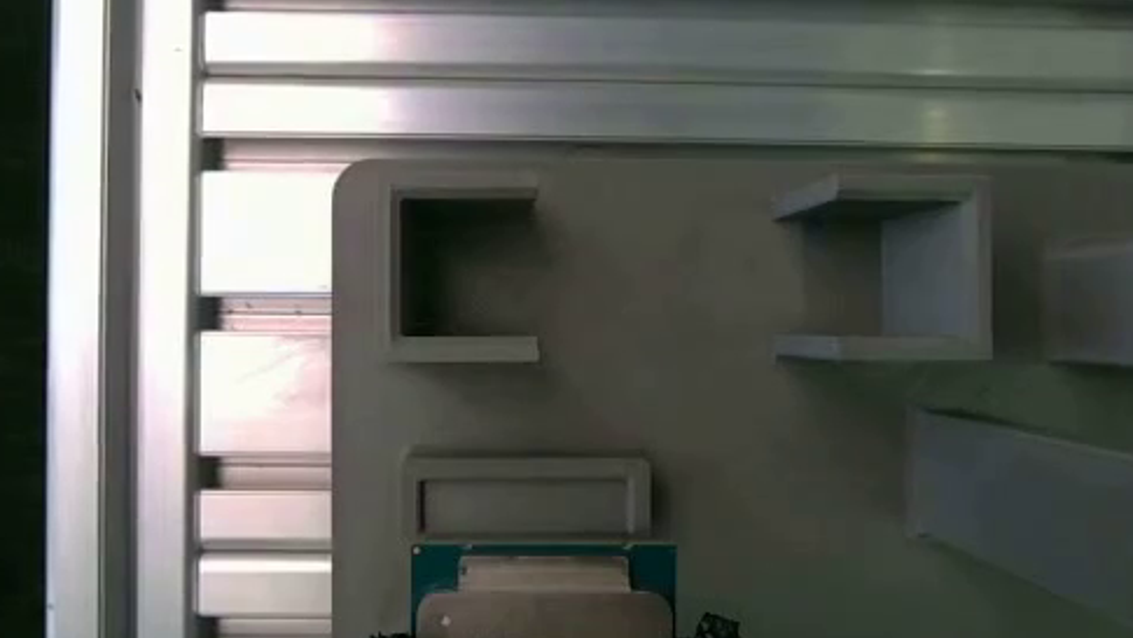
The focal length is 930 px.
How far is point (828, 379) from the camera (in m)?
0.228
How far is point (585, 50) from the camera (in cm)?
23.4
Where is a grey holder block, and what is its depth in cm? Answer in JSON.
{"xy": [928, 218], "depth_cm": 20.4}
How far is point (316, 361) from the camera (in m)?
0.231
